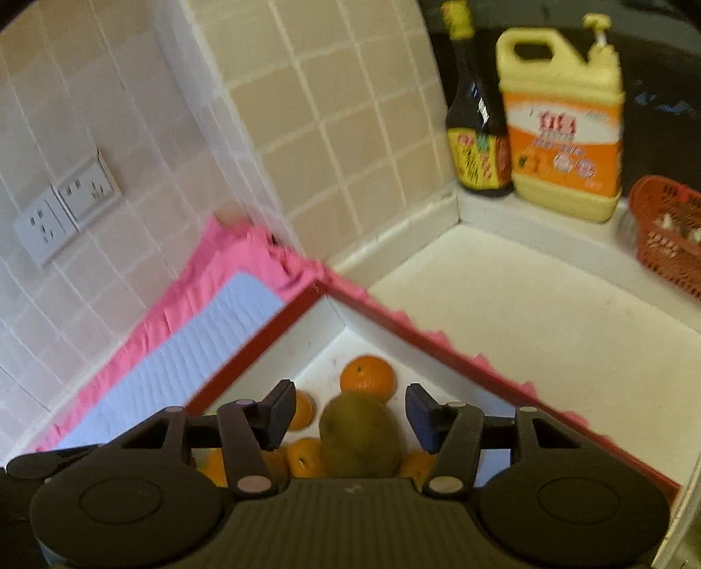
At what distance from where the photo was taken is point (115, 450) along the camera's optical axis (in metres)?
0.056

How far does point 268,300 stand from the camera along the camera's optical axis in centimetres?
37.5

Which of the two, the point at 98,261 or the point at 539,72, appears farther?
the point at 98,261

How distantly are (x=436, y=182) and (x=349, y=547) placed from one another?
1.472 ft

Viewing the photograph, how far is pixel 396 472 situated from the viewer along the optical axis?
18.6cm

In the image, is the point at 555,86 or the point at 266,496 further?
the point at 555,86

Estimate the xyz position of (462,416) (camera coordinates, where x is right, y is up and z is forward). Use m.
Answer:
(0.031, -0.031, 0.087)

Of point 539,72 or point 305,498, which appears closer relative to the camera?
point 305,498

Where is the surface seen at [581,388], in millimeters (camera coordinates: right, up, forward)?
(201, -71, 233)

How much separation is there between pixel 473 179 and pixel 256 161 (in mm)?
279

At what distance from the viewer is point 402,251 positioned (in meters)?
0.425

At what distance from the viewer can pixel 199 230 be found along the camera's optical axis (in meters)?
0.454

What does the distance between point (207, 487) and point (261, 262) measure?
352 mm

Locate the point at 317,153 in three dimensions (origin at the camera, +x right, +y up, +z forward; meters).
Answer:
(-0.038, 0.161, 0.313)

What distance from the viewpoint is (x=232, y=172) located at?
38.3cm

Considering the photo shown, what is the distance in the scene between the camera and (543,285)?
328 mm

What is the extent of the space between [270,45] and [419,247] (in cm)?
31.7

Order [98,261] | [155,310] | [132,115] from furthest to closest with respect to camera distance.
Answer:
[155,310]
[98,261]
[132,115]

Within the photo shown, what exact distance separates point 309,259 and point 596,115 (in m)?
0.355

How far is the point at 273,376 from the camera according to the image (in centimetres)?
28.6

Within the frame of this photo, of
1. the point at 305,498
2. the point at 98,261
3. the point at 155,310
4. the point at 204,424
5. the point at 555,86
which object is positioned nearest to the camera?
the point at 305,498

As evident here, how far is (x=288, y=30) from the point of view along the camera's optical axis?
0.740 ft

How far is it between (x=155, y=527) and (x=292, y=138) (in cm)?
32.5
